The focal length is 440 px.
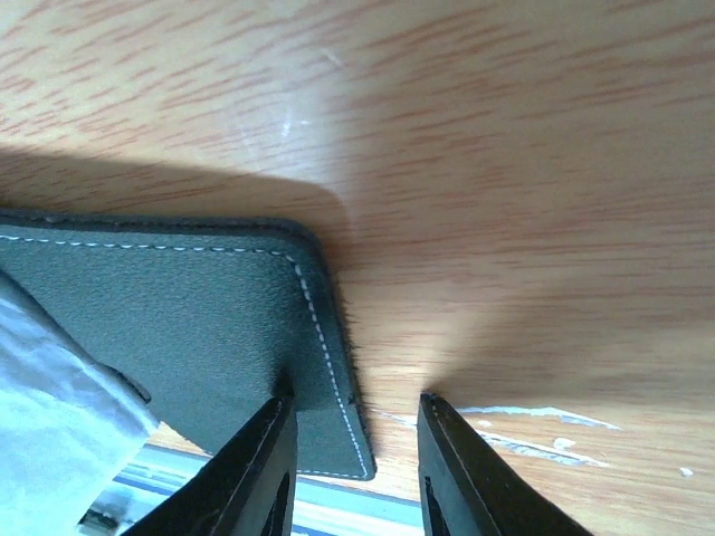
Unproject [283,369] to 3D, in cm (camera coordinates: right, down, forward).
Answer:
(-1.4, 2.1, 8.9)

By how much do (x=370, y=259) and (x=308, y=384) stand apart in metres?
0.039

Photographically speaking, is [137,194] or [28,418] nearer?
[137,194]

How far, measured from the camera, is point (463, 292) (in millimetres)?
64

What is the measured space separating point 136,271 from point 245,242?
0.025 m

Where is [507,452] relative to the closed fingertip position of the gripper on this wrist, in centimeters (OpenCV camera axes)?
(3.6, 1.1, 0.9)

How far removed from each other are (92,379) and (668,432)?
0.133m

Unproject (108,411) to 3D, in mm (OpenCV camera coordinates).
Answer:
(-70, 42, 124)

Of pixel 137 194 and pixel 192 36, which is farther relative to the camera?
pixel 137 194

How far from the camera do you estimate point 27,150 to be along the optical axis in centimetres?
6.7

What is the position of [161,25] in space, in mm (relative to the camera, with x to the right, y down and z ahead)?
(-20, -25, 45)

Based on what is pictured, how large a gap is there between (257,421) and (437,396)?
36mm

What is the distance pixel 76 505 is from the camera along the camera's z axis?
12.5cm

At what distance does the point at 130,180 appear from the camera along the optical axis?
6.6 cm

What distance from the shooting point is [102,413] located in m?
0.123

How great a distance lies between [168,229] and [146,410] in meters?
0.093

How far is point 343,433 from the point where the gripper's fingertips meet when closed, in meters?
0.016

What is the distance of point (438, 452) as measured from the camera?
7.6 cm

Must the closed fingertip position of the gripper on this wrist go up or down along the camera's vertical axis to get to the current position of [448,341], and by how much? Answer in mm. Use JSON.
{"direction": "up", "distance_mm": 21}

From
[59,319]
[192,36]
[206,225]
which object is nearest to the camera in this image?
[192,36]

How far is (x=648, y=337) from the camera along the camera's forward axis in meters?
0.061

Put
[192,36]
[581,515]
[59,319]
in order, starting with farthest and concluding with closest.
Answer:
[581,515] → [59,319] → [192,36]

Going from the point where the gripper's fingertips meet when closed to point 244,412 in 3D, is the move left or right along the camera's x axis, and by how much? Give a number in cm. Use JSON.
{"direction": "left", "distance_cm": 3.0}

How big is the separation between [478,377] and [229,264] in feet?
0.163

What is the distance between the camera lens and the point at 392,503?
0.184 metres

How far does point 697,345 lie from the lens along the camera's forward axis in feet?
0.195

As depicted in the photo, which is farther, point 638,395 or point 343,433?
point 343,433
